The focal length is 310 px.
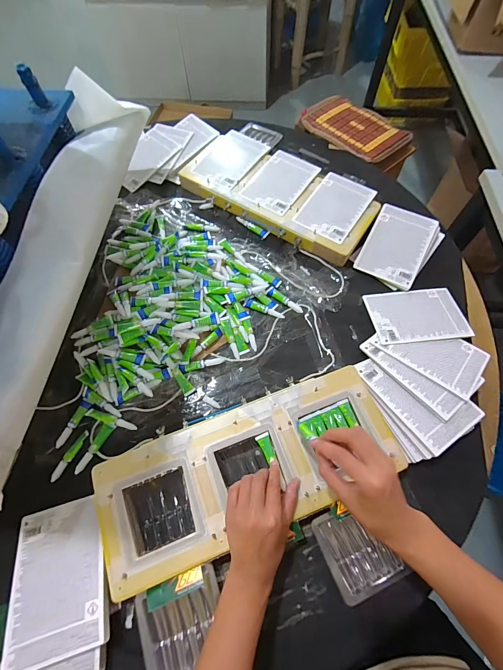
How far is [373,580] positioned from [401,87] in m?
2.534

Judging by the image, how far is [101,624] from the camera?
1.215ft

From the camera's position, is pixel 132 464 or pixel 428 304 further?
pixel 428 304

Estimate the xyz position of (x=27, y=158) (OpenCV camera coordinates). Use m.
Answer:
(-0.321, -0.252, 0.443)

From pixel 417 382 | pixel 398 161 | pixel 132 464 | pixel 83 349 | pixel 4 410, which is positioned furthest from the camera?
pixel 398 161

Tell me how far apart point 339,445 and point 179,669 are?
33.7 centimetres

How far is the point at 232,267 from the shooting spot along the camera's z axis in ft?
2.015

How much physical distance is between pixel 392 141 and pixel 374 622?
122.6cm

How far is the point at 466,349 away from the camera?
535 mm

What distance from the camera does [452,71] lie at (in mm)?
989

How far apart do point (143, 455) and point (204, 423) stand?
97 mm

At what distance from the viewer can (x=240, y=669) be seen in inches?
12.17

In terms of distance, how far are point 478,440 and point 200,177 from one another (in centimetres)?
72.9

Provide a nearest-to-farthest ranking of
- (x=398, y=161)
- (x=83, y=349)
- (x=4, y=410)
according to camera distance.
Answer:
(x=4, y=410) < (x=83, y=349) < (x=398, y=161)

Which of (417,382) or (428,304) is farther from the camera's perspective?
(428,304)

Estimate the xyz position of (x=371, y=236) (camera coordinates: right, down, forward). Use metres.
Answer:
(0.247, -0.205, 0.640)

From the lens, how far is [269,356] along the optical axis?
1.822 feet

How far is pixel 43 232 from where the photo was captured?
43.7 centimetres

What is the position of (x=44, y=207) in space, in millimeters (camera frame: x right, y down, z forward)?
(-293, -181, 439)

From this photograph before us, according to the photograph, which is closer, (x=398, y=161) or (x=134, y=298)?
(x=134, y=298)

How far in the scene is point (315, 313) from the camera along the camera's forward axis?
584 millimetres

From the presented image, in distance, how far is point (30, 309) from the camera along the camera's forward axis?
1.347 feet

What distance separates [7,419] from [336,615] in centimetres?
48.3
